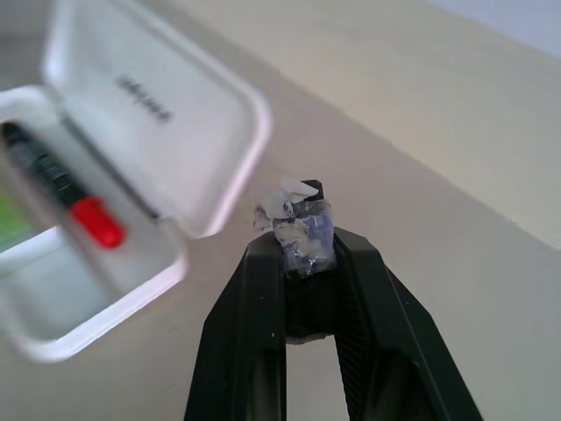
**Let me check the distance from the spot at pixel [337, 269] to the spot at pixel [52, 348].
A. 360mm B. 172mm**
B.

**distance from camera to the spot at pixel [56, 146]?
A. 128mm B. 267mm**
B.

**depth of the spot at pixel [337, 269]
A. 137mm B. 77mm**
B.

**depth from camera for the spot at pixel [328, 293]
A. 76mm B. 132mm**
A.

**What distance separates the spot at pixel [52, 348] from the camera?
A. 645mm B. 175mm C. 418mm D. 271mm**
B.

